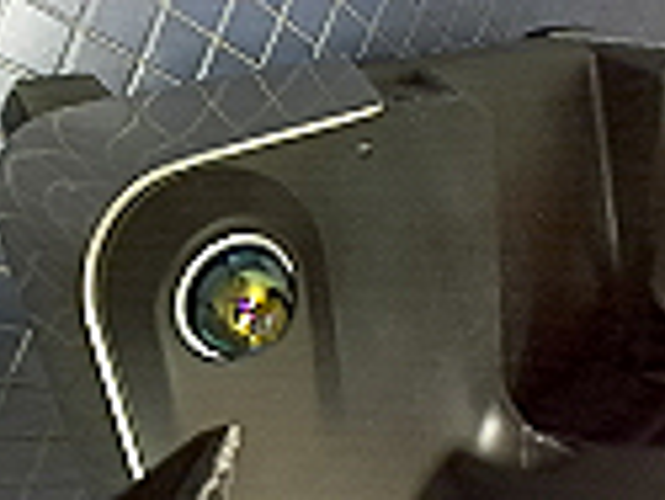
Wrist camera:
Query: Depth to point x=476, y=300, please. Report lengths in mm. No need to be exact. Answer in JSON.
Result: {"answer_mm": 293}
Query: In this picture, how far from the camera is point x=321, y=385 (mm)? No need to be exact. Answer in JSON.
Result: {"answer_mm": 236}
Query: So how far away from us is point x=258, y=236 in this picture (mm)? No need to be exact. Answer in JSON.
Result: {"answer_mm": 193}
